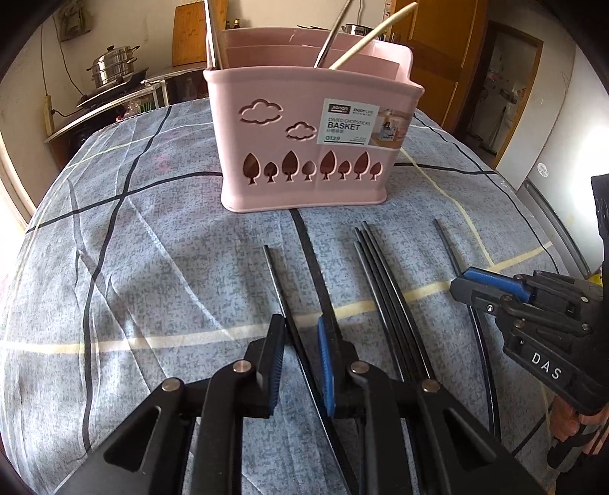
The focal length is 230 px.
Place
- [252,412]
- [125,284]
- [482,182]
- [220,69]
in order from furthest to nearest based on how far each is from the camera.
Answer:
[482,182], [125,284], [220,69], [252,412]

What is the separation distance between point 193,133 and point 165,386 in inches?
11.78

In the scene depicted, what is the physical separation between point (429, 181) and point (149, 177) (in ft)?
1.002

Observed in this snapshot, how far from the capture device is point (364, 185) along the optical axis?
0.183 m

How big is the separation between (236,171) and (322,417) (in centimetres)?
16.2

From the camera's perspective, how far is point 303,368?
113 millimetres

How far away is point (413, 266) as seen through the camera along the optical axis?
6.18 inches

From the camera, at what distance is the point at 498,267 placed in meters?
0.162

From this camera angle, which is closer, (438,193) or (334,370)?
(334,370)

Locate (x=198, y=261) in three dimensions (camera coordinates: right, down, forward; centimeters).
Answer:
(-6.7, 0.0, 14.2)

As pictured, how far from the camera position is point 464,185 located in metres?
0.237

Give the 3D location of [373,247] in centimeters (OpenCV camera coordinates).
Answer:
(5.2, -1.0, 16.1)

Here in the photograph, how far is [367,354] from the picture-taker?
0.392ft

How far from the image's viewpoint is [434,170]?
24.8 cm

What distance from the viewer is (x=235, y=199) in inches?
6.81

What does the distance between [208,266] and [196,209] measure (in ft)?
0.197

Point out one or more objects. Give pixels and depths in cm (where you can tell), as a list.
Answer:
- single black chopstick (276, 278): 14.3 cm
- steel pot (110, 72)
- pink divided basket (305, 152): 14.9 cm

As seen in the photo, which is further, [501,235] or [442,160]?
[442,160]
